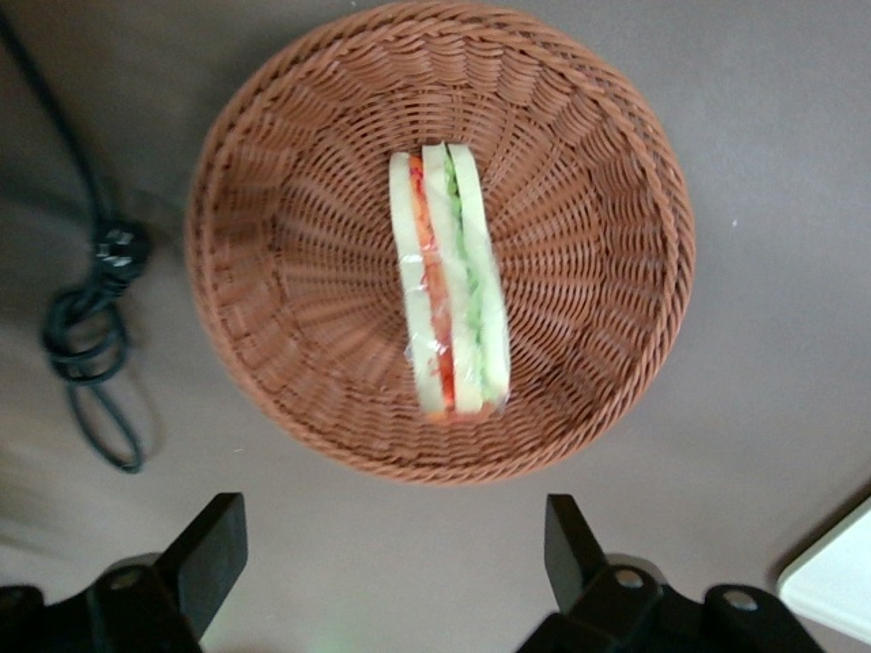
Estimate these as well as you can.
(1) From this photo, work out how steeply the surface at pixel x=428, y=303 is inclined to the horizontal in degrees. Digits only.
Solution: 42
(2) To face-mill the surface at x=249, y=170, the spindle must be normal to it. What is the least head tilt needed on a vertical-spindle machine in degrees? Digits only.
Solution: 58
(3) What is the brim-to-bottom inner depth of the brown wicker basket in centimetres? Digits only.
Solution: 4
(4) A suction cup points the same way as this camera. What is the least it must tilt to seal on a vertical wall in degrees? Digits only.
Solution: 64
